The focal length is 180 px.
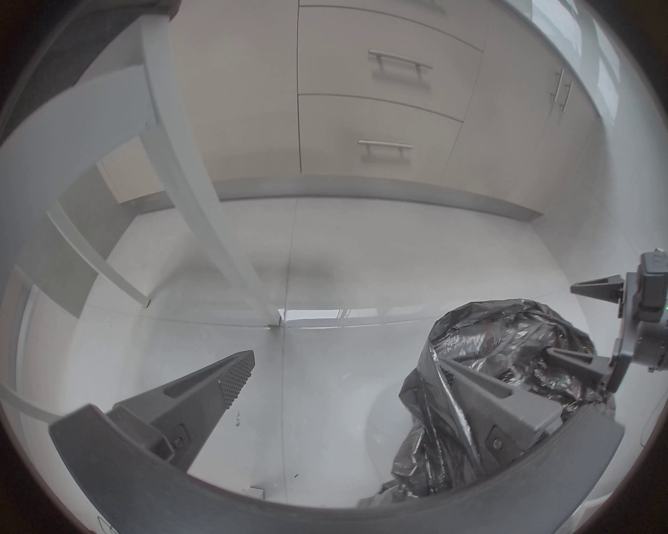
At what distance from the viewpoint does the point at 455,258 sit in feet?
1.596

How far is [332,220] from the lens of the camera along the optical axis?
1.784 ft

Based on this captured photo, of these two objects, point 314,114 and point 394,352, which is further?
point 314,114

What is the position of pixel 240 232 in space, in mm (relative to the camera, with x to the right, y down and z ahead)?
(-282, -106, 497)

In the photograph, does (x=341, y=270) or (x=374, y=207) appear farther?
(x=374, y=207)

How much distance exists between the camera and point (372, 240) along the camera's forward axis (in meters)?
0.505

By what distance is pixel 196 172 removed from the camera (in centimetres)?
9.8

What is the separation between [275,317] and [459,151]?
0.683 m

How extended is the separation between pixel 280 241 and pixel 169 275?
33.3cm

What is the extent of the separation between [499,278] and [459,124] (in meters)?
0.483

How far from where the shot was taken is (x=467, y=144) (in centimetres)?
40.4

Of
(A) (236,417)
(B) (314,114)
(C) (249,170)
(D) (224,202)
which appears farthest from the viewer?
(D) (224,202)

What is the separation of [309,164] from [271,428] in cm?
61.6

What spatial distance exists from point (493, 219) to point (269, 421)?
108.5 cm

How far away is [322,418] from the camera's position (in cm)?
24.8

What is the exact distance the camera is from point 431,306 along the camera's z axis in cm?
38.8

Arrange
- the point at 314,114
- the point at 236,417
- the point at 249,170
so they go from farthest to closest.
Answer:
the point at 249,170 → the point at 314,114 → the point at 236,417

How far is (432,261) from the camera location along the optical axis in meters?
0.472

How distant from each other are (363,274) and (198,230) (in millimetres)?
359

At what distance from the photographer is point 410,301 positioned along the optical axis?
395mm

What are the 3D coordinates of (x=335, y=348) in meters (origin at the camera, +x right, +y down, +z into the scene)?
(0.003, 0.154, 0.325)

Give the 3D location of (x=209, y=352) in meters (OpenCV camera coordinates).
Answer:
(-0.250, 0.170, 0.295)

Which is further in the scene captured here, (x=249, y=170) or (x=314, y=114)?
(x=249, y=170)
